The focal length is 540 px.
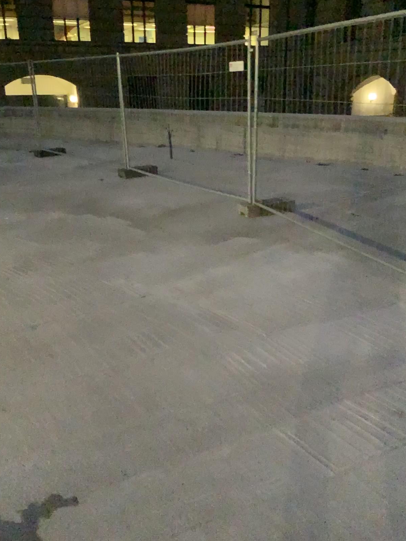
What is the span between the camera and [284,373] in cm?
294

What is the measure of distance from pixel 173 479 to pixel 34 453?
0.62m

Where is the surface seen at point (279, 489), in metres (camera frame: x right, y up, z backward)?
(0.30, -0.85, -2.08)

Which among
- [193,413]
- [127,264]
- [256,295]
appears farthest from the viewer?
[127,264]

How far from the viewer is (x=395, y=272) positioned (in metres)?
4.43

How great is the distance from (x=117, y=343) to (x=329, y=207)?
2512 millimetres

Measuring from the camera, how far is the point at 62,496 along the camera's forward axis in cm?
206

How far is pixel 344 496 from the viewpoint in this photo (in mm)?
2042

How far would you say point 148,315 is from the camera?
370cm

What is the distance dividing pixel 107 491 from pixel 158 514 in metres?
0.24

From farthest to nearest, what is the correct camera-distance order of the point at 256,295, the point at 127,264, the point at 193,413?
the point at 127,264 > the point at 256,295 > the point at 193,413

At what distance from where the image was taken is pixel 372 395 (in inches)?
106

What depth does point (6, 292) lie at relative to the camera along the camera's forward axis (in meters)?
4.12

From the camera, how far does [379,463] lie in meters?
2.21

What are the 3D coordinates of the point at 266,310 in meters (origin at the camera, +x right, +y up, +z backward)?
(0.45, -0.28, -3.75)

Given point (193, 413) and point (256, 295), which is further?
point (256, 295)

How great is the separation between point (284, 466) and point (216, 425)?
40cm

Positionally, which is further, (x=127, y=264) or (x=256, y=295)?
(x=127, y=264)

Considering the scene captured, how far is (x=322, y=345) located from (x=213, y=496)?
142cm

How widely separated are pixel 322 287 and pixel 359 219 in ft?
2.77

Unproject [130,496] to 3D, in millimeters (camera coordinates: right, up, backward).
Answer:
(-275, -861, -2060)

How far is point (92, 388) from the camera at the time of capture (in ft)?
9.22
